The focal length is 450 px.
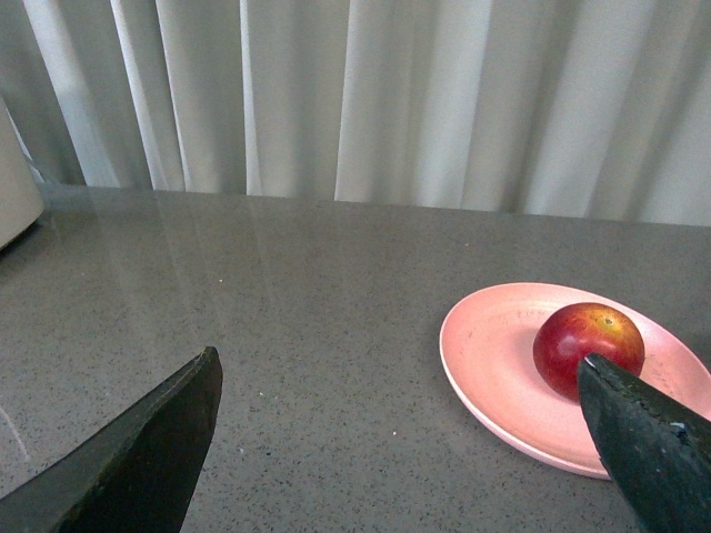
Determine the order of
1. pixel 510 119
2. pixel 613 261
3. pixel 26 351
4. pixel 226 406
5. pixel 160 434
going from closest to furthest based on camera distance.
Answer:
pixel 160 434 < pixel 226 406 < pixel 26 351 < pixel 613 261 < pixel 510 119

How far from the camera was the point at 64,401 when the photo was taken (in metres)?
0.383

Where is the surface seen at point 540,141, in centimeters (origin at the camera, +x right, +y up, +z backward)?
(28.0, 19.9, -66.5)

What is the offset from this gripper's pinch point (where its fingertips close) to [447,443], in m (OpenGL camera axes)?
(0.063, -0.111, -0.242)

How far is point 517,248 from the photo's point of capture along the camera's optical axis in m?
0.607

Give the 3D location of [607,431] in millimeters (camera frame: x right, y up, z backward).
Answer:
(51, -32, -89)

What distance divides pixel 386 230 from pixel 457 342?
270 millimetres

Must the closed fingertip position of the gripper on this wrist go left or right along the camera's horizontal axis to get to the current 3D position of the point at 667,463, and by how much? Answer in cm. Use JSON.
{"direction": "right", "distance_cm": 4.4}

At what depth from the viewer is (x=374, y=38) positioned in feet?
1.927

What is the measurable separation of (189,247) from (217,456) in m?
0.360

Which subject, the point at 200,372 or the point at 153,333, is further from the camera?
the point at 153,333

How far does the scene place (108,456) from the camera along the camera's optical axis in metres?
0.067

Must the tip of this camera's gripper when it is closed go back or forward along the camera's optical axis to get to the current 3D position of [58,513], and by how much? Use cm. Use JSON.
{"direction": "back", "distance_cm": 4.4}

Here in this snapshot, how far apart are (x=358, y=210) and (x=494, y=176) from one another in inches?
8.72

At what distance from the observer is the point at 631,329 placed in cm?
34.7

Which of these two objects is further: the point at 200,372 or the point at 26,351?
the point at 26,351

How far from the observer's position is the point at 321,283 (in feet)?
1.767

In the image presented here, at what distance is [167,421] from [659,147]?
776 mm

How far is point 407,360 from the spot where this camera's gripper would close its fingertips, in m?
0.328

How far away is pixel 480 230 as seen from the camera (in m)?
0.656

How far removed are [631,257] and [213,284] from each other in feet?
1.776

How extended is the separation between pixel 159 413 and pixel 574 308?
363 millimetres

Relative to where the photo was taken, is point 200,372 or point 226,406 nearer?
point 200,372

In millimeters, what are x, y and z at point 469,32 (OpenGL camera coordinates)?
(150, 315, -575)

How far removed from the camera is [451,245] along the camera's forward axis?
616 mm

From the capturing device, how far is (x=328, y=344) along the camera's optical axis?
442mm

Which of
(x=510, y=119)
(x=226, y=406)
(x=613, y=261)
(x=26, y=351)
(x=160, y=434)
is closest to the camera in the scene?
(x=160, y=434)
